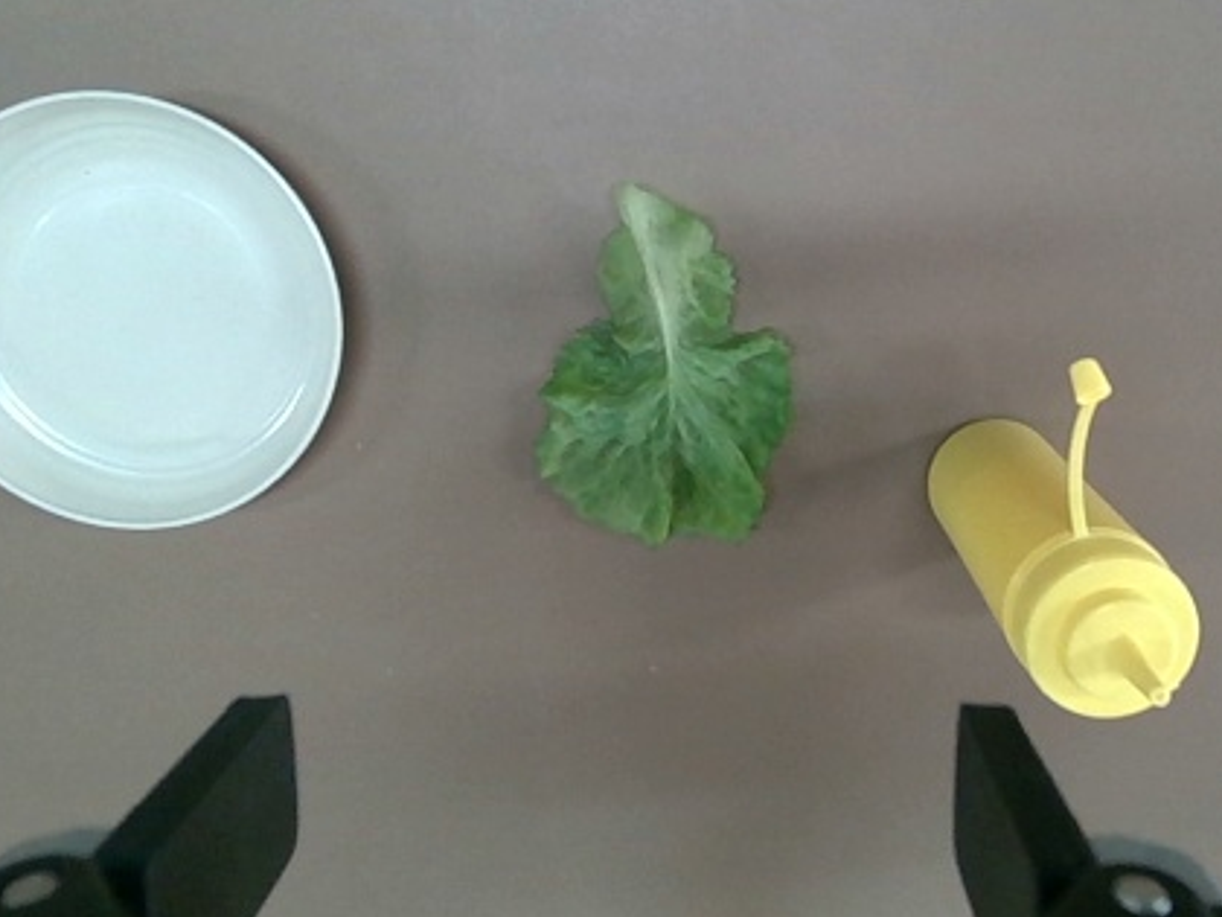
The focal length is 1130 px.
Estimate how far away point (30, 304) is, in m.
0.513
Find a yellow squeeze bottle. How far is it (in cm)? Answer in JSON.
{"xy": [1095, 615], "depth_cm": 37.9}
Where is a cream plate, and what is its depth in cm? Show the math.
Pixel: (117, 304)
Edge pixels: (117, 94), (117, 525)
Apparent size = 525 − 94 = 431 px
True size ≈ 19.8 cm
Depth = focal length × true size ÷ apparent size = 1130 × 19.8 ÷ 431 = 51.9 cm
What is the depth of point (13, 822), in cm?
57.4
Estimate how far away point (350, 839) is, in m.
0.581
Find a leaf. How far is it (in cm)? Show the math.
Pixel: (667, 403)
Edge pixels: (619, 532), (726, 258)
Apparent size = √((726 − 619)² + (532 − 258)²) = 294 px
True size ≈ 14.0 cm
Depth = focal length × true size ÷ apparent size = 1130 × 14.0 ÷ 294 = 53.8 cm
